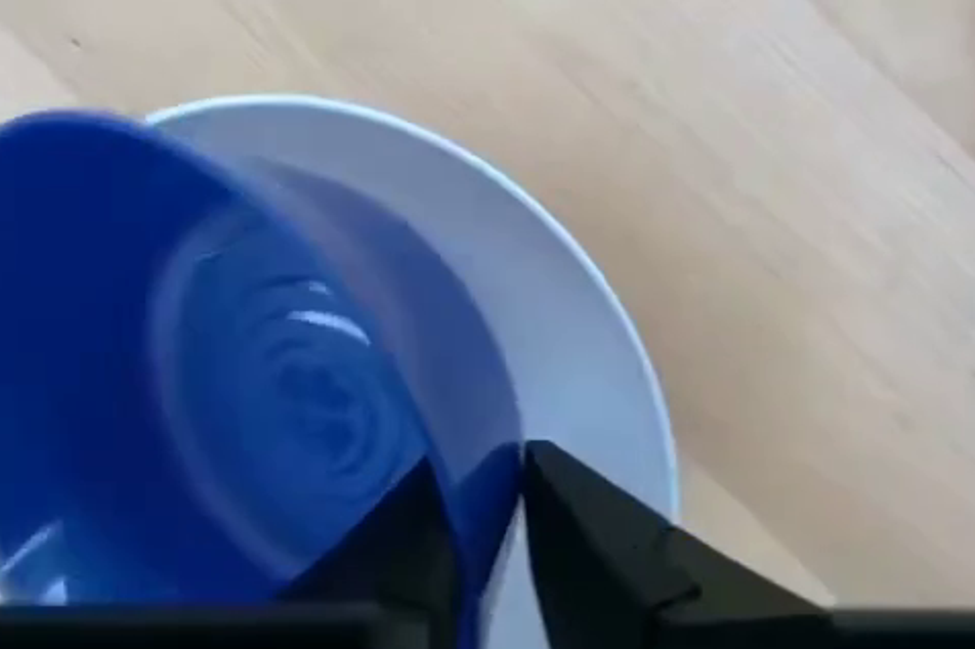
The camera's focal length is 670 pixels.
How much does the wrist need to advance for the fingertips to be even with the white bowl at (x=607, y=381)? approx. 66 mm
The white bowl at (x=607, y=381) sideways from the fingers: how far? 34 mm right
